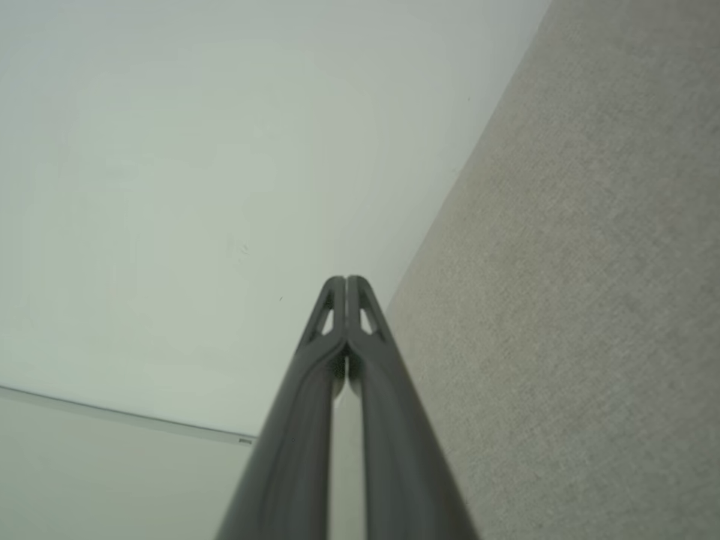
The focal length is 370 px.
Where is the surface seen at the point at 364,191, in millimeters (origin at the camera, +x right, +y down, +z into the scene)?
(6, -133, 616)

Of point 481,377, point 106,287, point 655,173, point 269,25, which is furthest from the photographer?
point 106,287

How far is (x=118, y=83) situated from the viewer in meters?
0.519

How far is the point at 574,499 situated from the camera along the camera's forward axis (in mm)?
171

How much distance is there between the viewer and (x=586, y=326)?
0.186 meters

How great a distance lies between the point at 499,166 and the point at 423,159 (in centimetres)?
28.7

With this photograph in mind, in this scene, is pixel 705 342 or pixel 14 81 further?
pixel 14 81

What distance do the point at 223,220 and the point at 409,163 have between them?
13.39 inches

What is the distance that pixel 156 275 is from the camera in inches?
28.50

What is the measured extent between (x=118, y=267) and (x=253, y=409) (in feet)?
1.669

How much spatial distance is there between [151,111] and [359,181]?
342mm

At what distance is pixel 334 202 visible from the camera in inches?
24.73

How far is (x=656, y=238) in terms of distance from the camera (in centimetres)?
16.2

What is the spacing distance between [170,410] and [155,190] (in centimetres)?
65.9

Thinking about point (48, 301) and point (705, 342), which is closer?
point (705, 342)

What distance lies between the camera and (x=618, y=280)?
0.176 meters

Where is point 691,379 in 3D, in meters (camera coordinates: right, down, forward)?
(0.124, 0.041, 0.138)

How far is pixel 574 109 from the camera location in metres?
0.235

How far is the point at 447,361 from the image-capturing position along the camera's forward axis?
0.309 metres

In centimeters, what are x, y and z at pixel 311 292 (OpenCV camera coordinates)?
(-9.9, 4.3, 73.8)

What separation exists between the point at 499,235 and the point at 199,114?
0.491m

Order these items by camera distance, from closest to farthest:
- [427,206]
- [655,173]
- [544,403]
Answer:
[655,173]
[544,403]
[427,206]

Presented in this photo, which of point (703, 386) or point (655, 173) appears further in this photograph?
point (655, 173)
